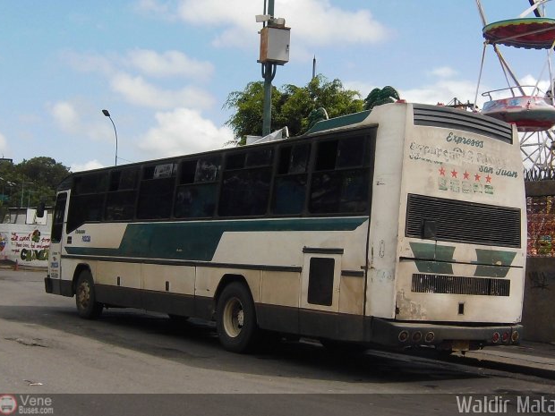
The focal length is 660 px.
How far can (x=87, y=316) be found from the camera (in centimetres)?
1513

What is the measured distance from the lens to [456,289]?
29.1 feet

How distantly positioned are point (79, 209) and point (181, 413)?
33.6 ft

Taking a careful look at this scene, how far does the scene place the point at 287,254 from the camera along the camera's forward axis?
32.7 feet

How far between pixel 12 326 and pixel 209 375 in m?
6.02

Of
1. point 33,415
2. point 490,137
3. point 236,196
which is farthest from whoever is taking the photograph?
point 236,196

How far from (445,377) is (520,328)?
129 centimetres

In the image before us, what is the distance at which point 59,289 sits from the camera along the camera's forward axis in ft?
52.8

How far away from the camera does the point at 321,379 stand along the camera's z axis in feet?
29.4

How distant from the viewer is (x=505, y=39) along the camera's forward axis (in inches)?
1519

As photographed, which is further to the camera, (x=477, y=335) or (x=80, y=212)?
(x=80, y=212)

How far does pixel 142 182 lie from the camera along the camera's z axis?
13.7m

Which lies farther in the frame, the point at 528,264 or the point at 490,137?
the point at 528,264

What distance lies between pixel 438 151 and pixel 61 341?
23.1 feet

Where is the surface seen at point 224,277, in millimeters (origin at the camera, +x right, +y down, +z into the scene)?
(-902, 1183, 11241)

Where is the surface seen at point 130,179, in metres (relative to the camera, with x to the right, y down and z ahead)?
(-3.14, -0.61, 14.14)

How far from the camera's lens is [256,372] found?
30.2ft

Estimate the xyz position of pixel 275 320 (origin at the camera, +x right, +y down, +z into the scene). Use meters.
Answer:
(-0.03, 1.71, 10.03)

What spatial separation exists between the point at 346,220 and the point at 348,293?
3.24 ft

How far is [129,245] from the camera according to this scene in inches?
544

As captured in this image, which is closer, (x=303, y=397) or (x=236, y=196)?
(x=303, y=397)

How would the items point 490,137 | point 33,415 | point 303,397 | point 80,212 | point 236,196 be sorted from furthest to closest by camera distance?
1. point 80,212
2. point 236,196
3. point 490,137
4. point 303,397
5. point 33,415

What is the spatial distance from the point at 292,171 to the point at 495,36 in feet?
106
